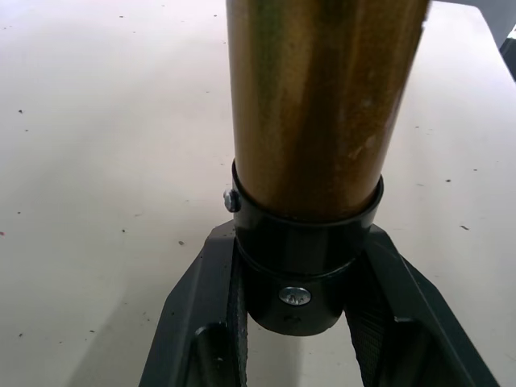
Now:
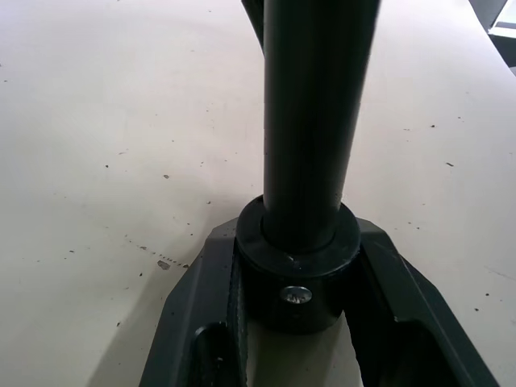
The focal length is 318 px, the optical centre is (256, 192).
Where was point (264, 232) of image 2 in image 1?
on the gripper
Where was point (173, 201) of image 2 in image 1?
hidden
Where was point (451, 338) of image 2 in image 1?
on the gripper
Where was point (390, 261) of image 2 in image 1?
on the gripper
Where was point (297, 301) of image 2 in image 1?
on the gripper
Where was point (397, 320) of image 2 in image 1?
on the gripper
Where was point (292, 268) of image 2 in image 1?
on the gripper
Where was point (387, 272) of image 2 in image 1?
on the gripper
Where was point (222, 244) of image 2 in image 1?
on the gripper
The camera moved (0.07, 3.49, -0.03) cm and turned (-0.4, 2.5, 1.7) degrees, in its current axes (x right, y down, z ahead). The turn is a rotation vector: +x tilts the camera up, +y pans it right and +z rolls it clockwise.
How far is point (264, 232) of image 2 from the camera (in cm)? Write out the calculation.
In image 1: it moves with the camera, so can't triangulate
Depth: about 7.2 cm
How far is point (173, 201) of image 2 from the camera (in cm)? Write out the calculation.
In image 1: hidden, so can't triangulate
Depth: about 11.8 cm
